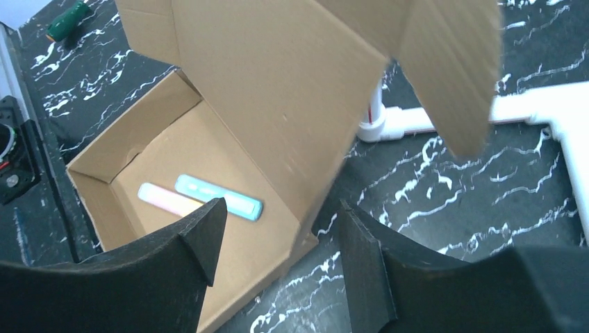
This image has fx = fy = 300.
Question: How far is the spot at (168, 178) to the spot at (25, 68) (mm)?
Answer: 409 mm.

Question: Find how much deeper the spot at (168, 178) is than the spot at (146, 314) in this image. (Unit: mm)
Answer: 326 mm.

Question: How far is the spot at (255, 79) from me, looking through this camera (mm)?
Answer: 224 mm.

